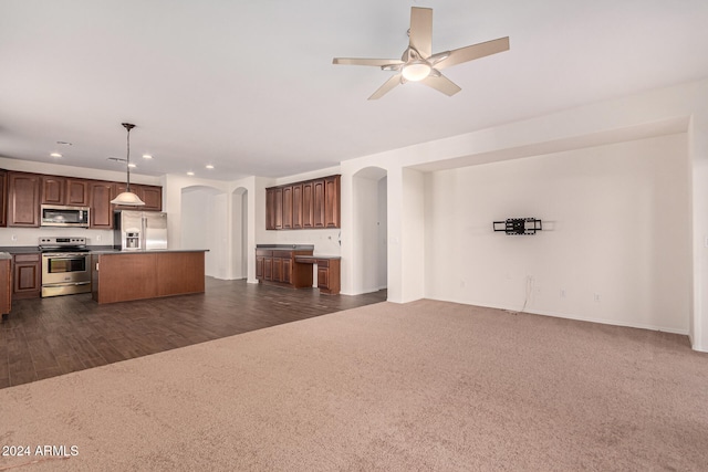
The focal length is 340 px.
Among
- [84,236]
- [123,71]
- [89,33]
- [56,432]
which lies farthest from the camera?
[84,236]

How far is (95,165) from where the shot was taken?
24.3ft

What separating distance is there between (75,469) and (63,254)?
6843 millimetres

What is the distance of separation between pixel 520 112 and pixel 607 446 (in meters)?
3.70

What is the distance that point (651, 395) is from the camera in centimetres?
256

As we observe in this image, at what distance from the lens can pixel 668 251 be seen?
14.0 ft

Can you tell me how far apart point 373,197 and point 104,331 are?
205 inches

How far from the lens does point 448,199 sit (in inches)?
249

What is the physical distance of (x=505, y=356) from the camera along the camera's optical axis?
3.39m

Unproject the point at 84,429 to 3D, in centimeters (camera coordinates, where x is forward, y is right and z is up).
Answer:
(210, -165, -118)

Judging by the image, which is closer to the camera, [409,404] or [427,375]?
[409,404]

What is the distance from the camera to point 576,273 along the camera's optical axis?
494 cm

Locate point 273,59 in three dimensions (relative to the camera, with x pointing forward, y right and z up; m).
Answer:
(3.05, -0.71, 1.57)

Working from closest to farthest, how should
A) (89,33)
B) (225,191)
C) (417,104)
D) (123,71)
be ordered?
(89,33)
(123,71)
(417,104)
(225,191)

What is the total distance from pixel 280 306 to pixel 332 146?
2916 mm

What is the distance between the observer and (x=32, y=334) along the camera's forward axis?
4.09 meters

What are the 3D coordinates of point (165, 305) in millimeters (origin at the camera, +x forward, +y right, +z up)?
(5832, -3203, -1184)

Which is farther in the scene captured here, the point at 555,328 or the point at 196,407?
the point at 555,328

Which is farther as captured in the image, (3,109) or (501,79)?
(3,109)

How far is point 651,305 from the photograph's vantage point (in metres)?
4.38

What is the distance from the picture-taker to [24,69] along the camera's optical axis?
3.19 meters

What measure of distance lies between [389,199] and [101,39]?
459cm

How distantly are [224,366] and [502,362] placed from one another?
2587 mm
